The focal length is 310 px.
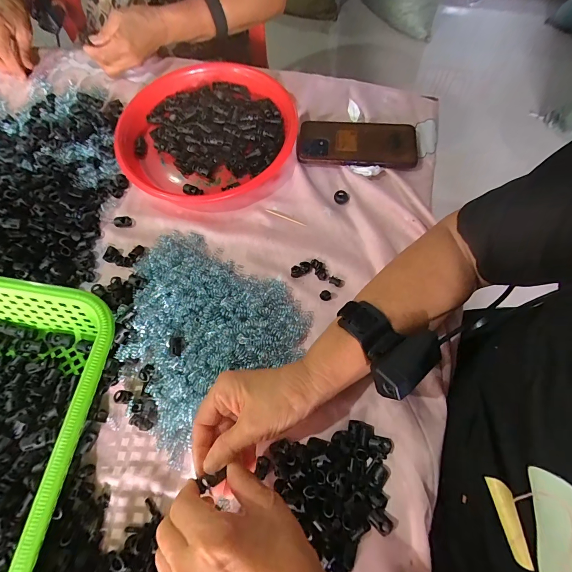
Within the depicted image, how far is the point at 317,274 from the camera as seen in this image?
384 millimetres

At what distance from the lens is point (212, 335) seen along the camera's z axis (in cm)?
33.7

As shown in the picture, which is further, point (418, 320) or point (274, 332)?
point (274, 332)

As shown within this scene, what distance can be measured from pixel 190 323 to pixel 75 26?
796 millimetres

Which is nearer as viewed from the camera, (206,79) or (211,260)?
(211,260)

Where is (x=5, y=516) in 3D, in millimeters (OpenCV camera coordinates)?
(-244, 200, 272)

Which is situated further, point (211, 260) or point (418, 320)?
point (211, 260)

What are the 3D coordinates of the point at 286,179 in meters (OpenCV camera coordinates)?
(0.000, -0.146, 0.431)

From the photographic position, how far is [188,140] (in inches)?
17.37

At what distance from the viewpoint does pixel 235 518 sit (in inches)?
8.27

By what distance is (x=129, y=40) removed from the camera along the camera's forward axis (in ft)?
1.605

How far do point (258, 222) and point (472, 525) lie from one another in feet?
1.261

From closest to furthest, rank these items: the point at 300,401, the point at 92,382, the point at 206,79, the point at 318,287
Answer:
the point at 300,401, the point at 92,382, the point at 318,287, the point at 206,79

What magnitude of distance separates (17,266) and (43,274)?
0.093ft

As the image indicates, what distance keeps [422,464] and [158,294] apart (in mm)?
318

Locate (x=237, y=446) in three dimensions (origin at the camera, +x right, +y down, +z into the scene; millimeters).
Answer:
(-41, 133, 260)

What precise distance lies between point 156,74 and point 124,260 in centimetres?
35.8

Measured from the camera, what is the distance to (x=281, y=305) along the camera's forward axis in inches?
14.42

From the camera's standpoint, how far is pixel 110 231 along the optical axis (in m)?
0.419

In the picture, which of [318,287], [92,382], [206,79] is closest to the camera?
[92,382]

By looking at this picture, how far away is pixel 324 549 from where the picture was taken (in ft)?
0.898

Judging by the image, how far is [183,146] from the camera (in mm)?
444

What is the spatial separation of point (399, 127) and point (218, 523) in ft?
1.667
